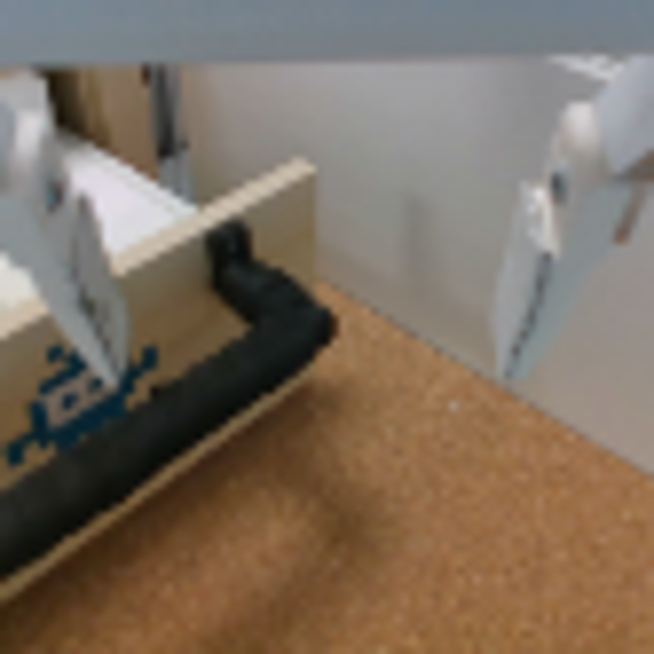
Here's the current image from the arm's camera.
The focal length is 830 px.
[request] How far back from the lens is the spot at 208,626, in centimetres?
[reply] 40.5
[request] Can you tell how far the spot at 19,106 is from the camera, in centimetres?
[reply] 54.5
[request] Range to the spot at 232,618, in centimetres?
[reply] 40.7
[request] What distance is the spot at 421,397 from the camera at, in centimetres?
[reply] 50.9
